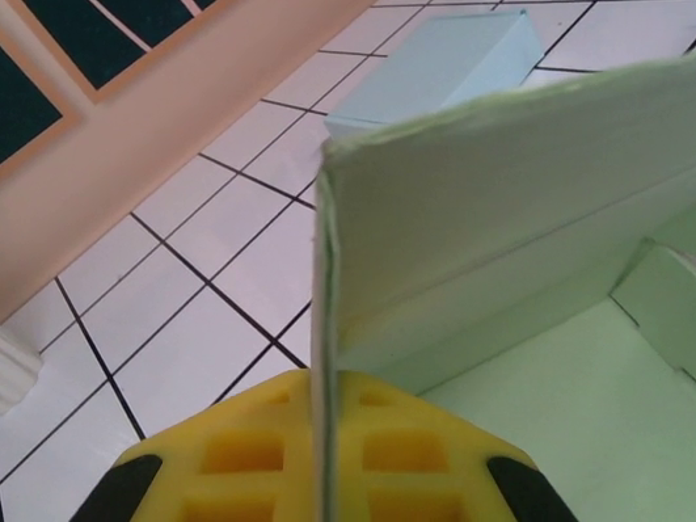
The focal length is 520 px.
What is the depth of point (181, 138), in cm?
61.2
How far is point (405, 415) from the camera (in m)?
0.074
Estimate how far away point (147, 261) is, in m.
0.476
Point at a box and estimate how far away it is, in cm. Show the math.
Pixel: (460, 57)
Opposite edges: (355, 89), (535, 33)
Size in pixels = √((535 - 355)² + (89 - 33)²) = 189 px
Actual size ≈ 14.9 cm
Depth = focal length · actual size / size in pixels = 520 · 14.9 / 189 = 41.0 cm
